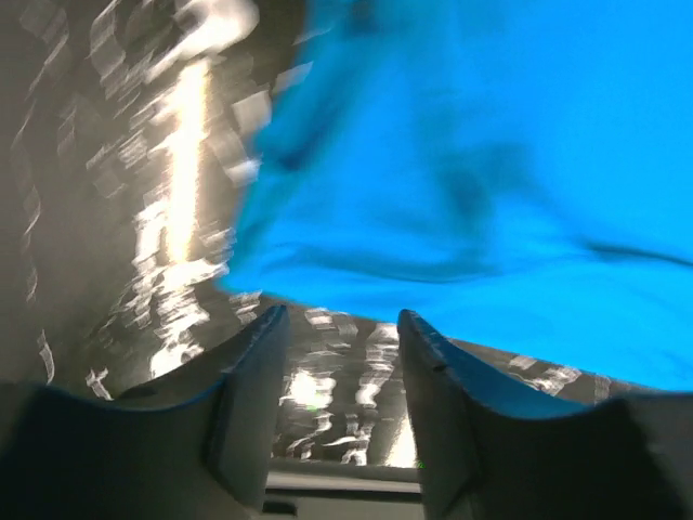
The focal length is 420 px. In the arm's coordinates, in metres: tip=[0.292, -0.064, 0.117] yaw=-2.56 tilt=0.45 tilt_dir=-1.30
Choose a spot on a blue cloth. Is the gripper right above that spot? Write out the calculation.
Blue cloth: pixel (478, 161)
Where the gripper would land: (319, 225)
Gap right in the picture ≈ 0.092 m
Gap up in the picture ≈ 0.033 m
Picture right, in the arm's axes = (cos(yaw), sin(yaw)) = (cos(-2.56), sin(-2.56)) = (-0.836, -0.549)
Picture up, in the arm's axes = (-sin(yaw), cos(yaw)) = (0.549, -0.836)
Move = gap right · picture right + gap up · picture up = 0.092 · (-0.836, -0.549) + 0.033 · (0.549, -0.836) = (-0.059, -0.078) m
Goal = tip + move = (0.292, -0.064) + (-0.059, -0.078) = (0.233, -0.142) m
Length of the move = √((-0.059)² + (-0.078)²) = 0.098 m
Lined up (within 0.02 m)? 0.098 ≥ 0.02, so no
